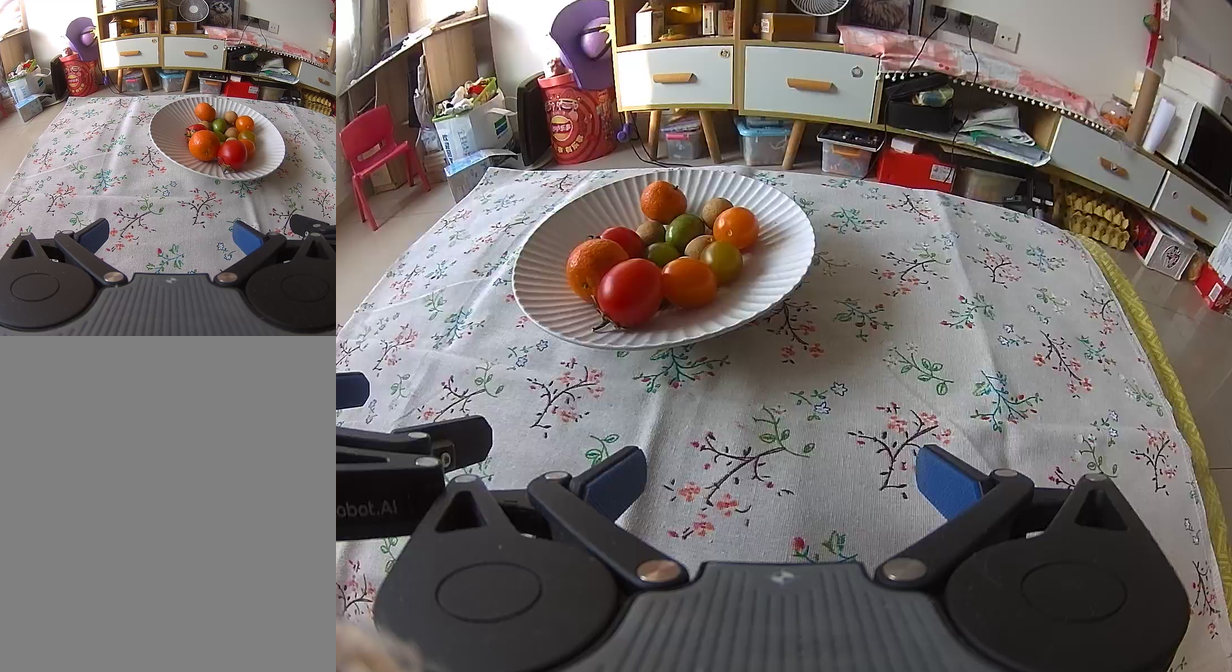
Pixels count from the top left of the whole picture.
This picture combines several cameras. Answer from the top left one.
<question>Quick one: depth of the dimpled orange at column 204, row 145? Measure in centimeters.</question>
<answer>Depth: 23.8 centimeters.</answer>
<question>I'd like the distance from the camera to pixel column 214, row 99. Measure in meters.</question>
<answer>Close to 0.350 meters.</answer>
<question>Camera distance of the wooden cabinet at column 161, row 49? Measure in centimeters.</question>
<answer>99.3 centimeters from the camera.</answer>
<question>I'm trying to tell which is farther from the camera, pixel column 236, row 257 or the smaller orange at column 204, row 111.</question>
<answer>The smaller orange at column 204, row 111 is more distant.</answer>
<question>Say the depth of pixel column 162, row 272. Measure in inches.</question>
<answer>Pixel column 162, row 272 sits about 7.0 inches away.</answer>
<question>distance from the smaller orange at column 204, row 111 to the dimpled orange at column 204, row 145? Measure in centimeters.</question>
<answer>That's roughly 9.5 centimeters.</answer>
